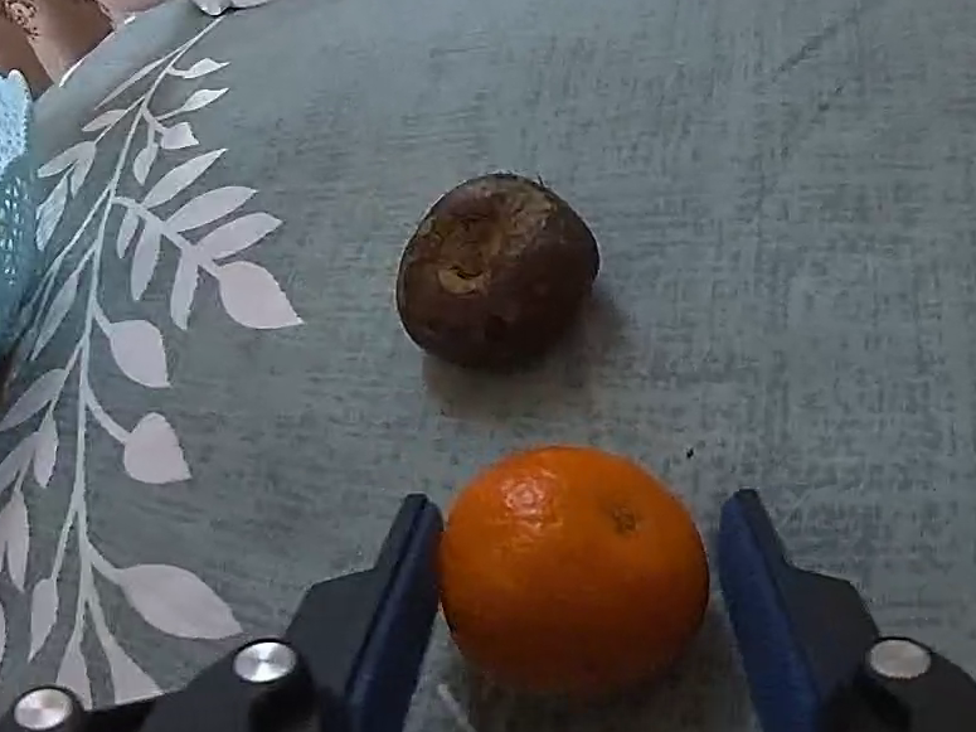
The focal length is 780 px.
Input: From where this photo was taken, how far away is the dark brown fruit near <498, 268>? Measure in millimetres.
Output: It's about 151 mm away.
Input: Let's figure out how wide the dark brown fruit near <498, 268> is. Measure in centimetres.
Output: It's about 4.0 cm across.
